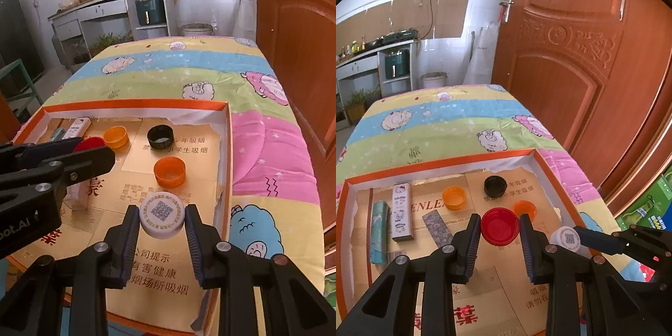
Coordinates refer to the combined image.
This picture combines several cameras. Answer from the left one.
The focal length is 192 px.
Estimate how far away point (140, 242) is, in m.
0.149
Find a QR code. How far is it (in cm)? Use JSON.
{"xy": [162, 215], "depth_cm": 11.6}
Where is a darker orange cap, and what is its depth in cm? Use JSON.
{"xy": [170, 172], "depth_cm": 19.0}
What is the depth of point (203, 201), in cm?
16.8
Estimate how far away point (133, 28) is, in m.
1.408
